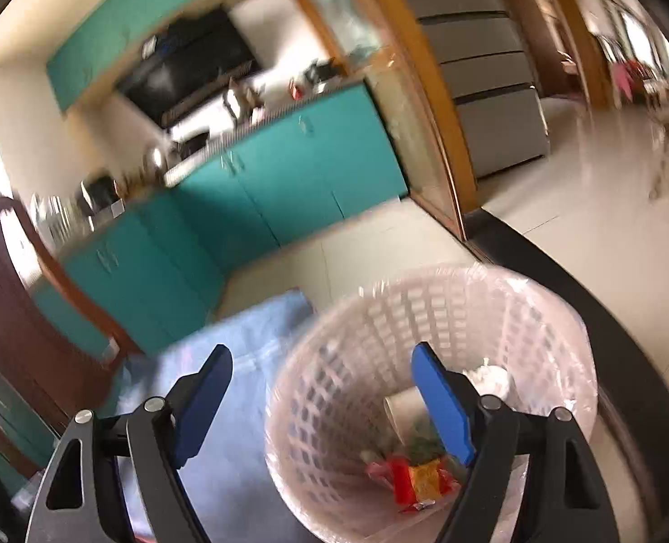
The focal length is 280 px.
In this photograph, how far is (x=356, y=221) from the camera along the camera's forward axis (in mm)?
1647

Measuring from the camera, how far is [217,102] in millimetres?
1515

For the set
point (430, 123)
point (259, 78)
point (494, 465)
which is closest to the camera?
point (494, 465)

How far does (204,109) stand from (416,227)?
5.123ft

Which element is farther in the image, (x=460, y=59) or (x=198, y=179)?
(x=198, y=179)

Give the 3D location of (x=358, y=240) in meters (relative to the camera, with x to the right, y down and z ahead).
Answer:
(0.126, -0.162, 1.462)

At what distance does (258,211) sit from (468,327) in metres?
1.436

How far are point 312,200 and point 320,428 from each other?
4.656 ft

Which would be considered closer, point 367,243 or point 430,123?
point 430,123

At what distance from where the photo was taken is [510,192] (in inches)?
47.74

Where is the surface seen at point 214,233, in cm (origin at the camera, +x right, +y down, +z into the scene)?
(-72.1, -22.9, 156.7)

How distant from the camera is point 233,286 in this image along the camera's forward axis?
1.660m

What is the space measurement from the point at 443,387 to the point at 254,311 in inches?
16.11

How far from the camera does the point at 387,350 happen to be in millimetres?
334

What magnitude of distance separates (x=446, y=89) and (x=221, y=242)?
146.6cm

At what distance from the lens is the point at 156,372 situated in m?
0.460

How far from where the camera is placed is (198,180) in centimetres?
139.0

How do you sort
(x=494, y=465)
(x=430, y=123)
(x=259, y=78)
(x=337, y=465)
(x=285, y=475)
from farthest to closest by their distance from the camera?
(x=259, y=78), (x=430, y=123), (x=337, y=465), (x=285, y=475), (x=494, y=465)

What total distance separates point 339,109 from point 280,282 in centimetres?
98.0

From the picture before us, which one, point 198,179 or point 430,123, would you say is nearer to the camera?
point 430,123

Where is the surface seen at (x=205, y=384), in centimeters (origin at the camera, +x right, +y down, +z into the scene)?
(-4.5, 4.0, 8.5)

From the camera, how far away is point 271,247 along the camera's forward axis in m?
1.668

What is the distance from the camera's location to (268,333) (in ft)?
1.295
